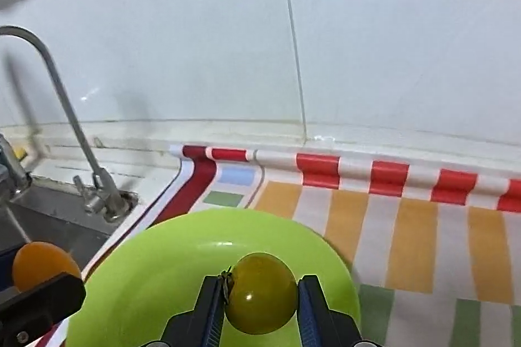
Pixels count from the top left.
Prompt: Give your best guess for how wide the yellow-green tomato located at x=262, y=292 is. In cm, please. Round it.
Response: 2cm

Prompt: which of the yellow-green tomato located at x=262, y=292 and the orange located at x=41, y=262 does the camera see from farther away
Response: The orange

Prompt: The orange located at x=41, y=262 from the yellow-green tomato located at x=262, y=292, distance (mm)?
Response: 102mm

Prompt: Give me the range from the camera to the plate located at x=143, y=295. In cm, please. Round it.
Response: 26cm

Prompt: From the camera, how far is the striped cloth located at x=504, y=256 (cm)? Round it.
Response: 24cm

